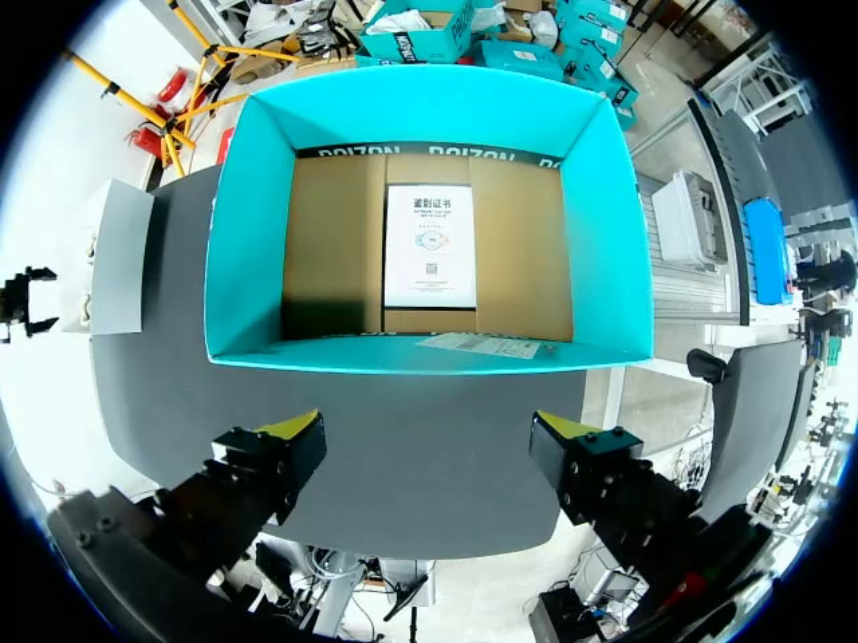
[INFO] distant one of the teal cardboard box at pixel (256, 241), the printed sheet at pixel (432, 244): The printed sheet.
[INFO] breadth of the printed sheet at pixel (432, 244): 11.2 centimeters.
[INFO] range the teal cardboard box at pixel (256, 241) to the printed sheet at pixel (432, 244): 21.4 centimeters.
